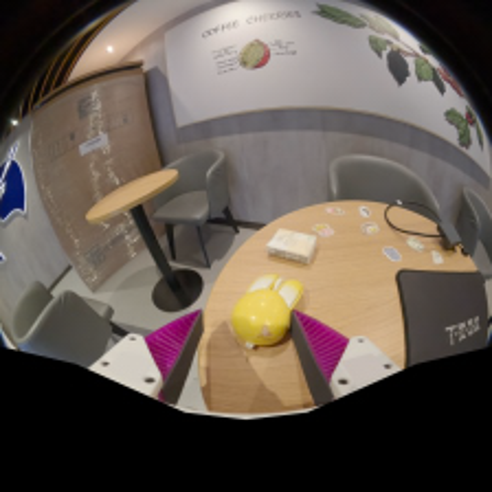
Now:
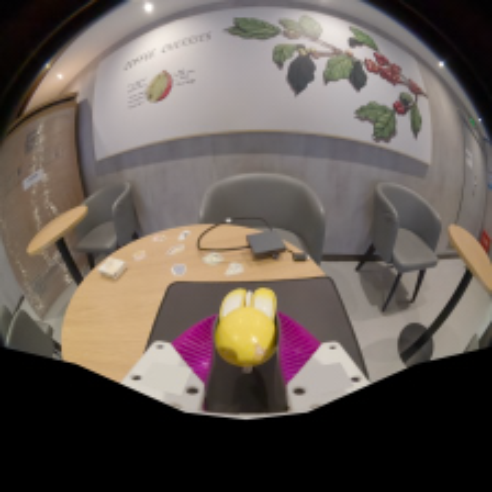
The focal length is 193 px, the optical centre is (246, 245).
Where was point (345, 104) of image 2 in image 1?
[436, 104]
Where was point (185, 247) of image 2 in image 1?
[378, 226]
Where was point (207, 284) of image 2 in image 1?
[429, 274]
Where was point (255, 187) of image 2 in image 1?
[373, 171]
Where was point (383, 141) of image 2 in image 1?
[464, 147]
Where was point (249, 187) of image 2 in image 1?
[367, 169]
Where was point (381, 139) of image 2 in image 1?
[463, 145]
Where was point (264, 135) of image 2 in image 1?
[374, 118]
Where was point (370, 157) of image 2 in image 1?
[457, 159]
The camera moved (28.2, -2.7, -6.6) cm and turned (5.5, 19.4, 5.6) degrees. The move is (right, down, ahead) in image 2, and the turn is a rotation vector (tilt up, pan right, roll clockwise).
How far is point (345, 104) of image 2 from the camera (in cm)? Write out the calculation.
Same point in image 1: (436, 104)
Lens distortion: too large to triangulate
Depth ≈ 84.0 cm
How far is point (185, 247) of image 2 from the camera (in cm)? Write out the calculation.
Same point in image 1: (378, 226)
Lens distortion: too large to triangulate
Depth ≈ 44.4 cm
